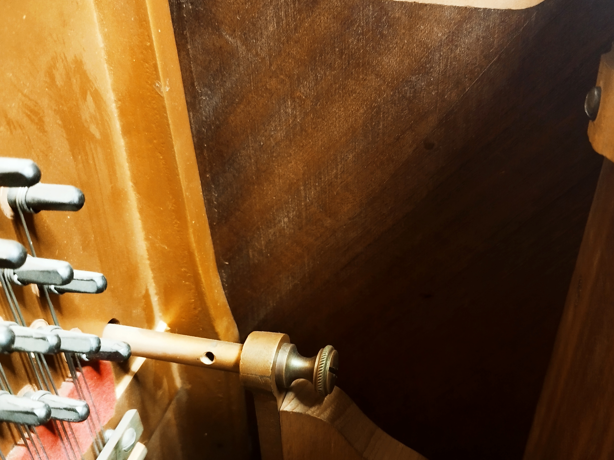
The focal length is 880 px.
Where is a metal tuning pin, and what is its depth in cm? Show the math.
Location: (46, 198)
Edges: (7, 198), (85, 198)
Apparent span = 85 - 7 = 78 px
True span: about 2.3 cm
Depth = focal length * true span / apparent span = 880 * 2.3 / 78 = 25.9 cm
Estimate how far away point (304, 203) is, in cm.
35.0
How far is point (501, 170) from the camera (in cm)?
32.4
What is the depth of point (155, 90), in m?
0.315
